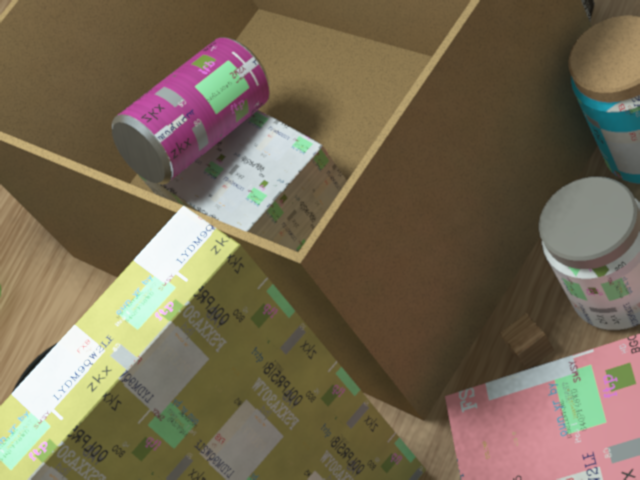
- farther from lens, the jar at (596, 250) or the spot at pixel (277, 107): the spot at pixel (277, 107)
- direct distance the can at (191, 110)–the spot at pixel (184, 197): 3.4 inches
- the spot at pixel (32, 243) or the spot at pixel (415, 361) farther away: the spot at pixel (32, 243)
